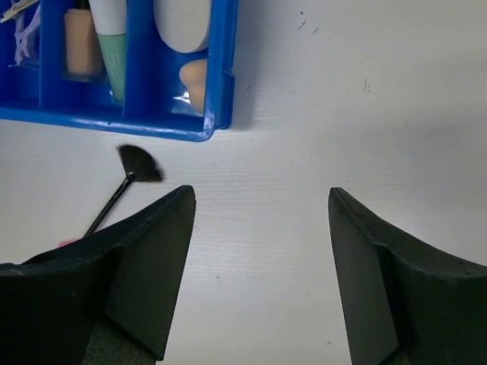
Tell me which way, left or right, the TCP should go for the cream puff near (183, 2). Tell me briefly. In this image, the cream puff near (183, 2) sits on the gripper's left.
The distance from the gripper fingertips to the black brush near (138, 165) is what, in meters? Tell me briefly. The black brush near (138, 165) sits 0.278 m from the gripper's fingertips.
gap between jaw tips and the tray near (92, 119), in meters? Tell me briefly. Distance from the claw tips to the tray near (92, 119) is estimated at 0.216 m.
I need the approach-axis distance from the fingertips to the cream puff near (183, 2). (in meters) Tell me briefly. To be level with the cream puff near (183, 2), the gripper must still advance 0.225 m.
